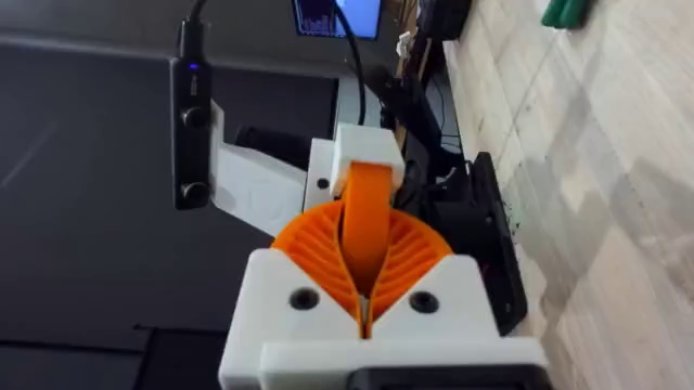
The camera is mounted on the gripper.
Give me the range from the camera to point (296,200). (Unit: cm) No need to be exact.
29 centimeters
Does point (499,190) appear deeper in the image than point (410,22)?
no
How far from the camera would you say point (641,128) is? (Unit: cm) No need to be exact.
24 centimeters
How far away does point (590,349) sit from the point where this was shot? (Unit: cm) No need to be exact.
26 centimeters
Which would the camera see as farther away: point (365,179) or point (242,23)?
point (242,23)
What is the true 3D distance from point (410,22) to point (641,128)? (Unit: cm) No need to be exact.
173 centimeters
